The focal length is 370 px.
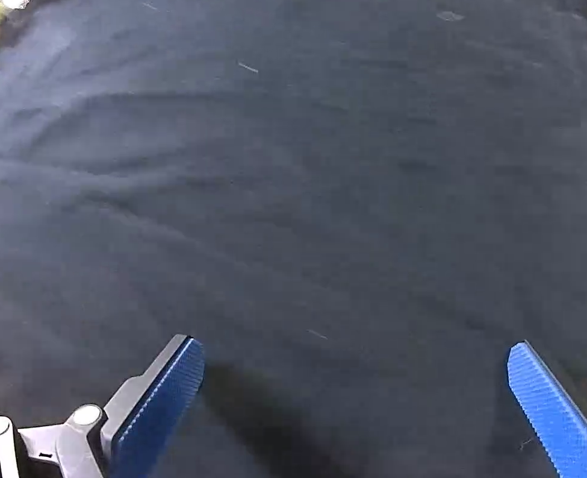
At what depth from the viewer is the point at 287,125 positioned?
15.0cm

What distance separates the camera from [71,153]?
0.17 meters

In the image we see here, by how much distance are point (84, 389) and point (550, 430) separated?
15.4cm

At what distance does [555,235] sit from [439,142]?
2.31 inches

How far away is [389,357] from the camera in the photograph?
0.351ft

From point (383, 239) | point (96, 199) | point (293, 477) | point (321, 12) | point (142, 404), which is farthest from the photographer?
point (321, 12)

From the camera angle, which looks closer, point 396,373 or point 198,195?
point 396,373

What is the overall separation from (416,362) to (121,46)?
249 millimetres

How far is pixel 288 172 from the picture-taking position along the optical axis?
140 millimetres

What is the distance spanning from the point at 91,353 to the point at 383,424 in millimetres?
109

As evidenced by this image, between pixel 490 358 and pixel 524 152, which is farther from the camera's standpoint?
pixel 524 152

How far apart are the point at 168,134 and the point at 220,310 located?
0.09 metres

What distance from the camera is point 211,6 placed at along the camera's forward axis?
206 mm

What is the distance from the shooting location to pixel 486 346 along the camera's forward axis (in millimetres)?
102

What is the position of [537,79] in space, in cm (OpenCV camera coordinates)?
(11.9, -8.0, 14.2)

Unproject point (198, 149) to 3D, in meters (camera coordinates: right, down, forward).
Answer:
(-0.042, -0.038, 0.153)

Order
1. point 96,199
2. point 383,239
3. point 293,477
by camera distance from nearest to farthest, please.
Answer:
point 293,477 < point 383,239 < point 96,199

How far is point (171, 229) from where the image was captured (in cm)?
13.8

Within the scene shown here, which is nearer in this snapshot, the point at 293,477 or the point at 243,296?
the point at 293,477

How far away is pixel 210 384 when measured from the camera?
113 millimetres

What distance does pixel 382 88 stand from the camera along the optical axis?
0.15 metres

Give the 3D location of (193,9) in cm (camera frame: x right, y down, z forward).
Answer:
(-7.3, -15.2, 20.9)

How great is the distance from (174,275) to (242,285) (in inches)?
1.06
